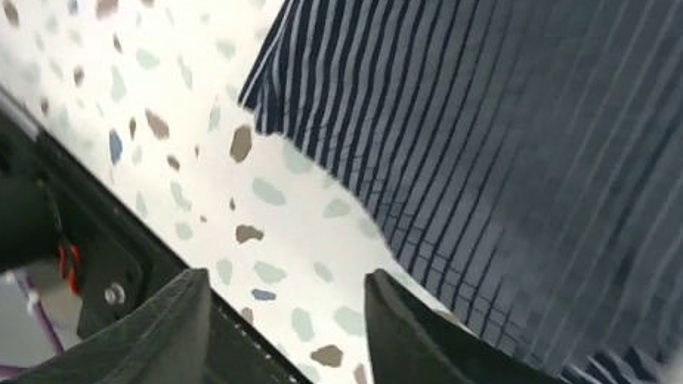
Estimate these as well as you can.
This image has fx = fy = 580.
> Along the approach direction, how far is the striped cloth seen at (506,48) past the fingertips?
8.9 centimetres.
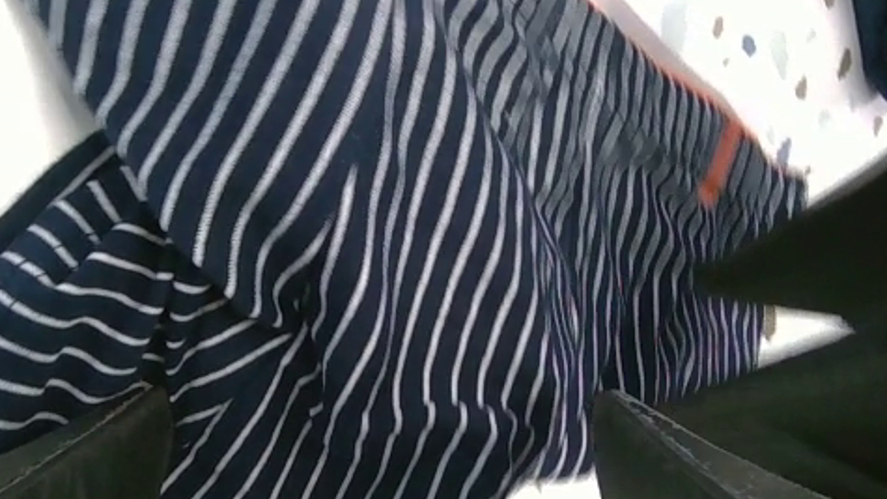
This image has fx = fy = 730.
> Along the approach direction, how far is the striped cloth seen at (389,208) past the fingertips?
3.9 centimetres.
